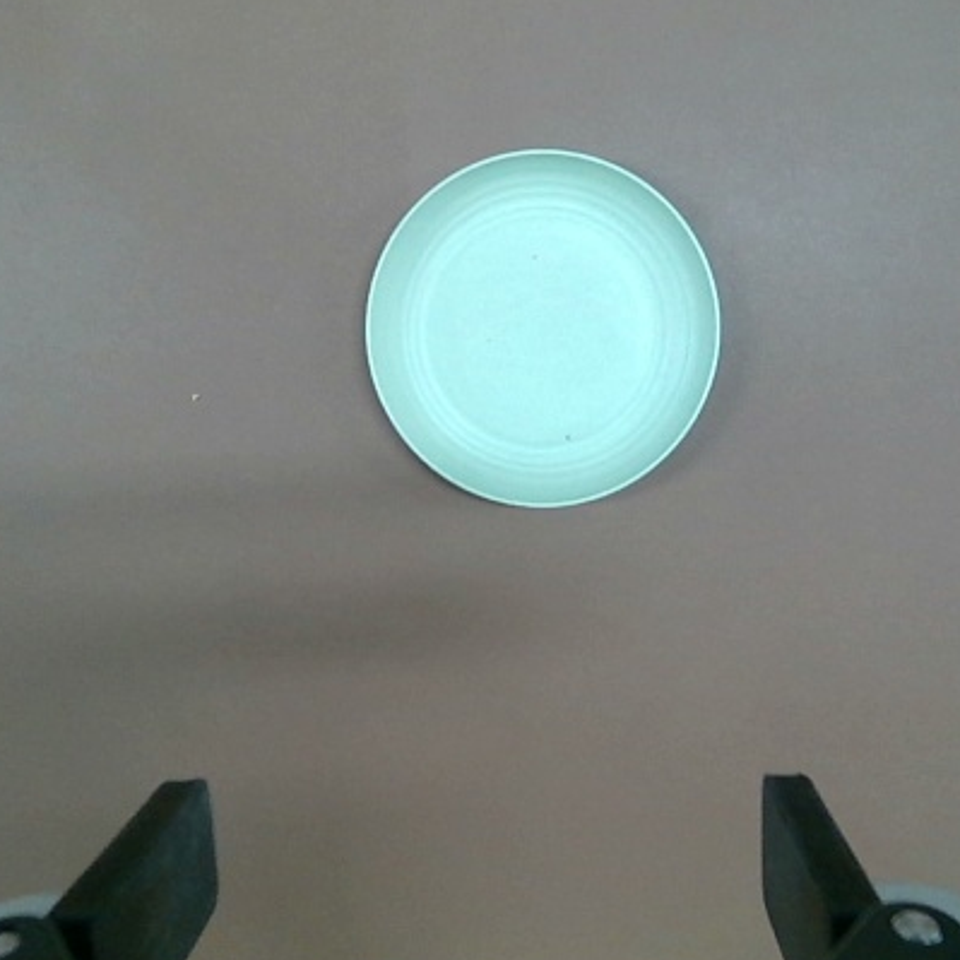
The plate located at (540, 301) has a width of 22.5 cm.
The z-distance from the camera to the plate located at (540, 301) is 60.6 cm.
